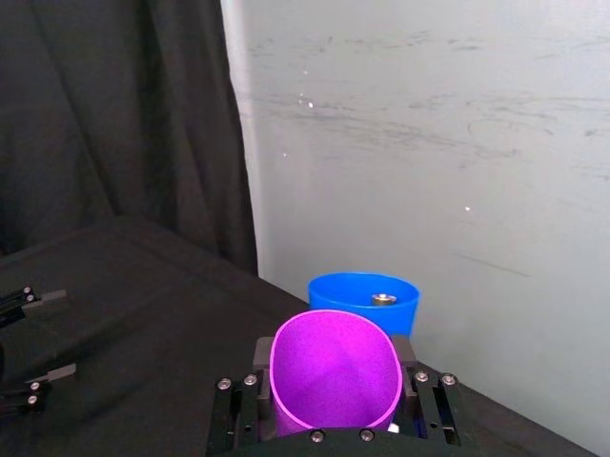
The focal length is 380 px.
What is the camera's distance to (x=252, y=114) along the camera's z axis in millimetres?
856

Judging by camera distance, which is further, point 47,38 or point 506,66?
point 47,38

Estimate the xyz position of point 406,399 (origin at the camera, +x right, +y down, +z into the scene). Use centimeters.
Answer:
(3.8, 6.3, 13.8)

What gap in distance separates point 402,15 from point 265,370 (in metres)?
0.571

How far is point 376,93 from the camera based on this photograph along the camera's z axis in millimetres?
628

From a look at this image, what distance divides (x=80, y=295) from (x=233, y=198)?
1.381 feet

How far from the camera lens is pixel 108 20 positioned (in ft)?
2.102

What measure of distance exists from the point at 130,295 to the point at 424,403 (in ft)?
1.622

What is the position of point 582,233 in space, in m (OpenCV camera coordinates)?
(0.380, 0.006, 0.507)

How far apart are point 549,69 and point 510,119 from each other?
72 mm

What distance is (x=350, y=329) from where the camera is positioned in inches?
6.36

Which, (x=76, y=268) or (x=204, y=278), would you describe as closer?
(x=204, y=278)

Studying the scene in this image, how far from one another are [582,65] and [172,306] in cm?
58.9

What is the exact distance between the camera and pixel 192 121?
797 mm

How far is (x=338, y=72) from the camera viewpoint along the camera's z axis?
660 millimetres

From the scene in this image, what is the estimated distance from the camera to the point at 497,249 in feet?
1.957

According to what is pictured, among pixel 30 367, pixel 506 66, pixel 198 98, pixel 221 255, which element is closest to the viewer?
pixel 30 367

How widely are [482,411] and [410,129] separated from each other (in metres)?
0.430

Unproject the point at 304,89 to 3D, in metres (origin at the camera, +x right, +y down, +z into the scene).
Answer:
(0.001, -0.272, 0.726)

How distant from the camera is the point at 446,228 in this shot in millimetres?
642

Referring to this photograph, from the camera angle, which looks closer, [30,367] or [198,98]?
[30,367]

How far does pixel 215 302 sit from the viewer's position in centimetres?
50.5

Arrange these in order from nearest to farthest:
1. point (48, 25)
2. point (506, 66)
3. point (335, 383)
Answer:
point (335, 383) → point (506, 66) → point (48, 25)
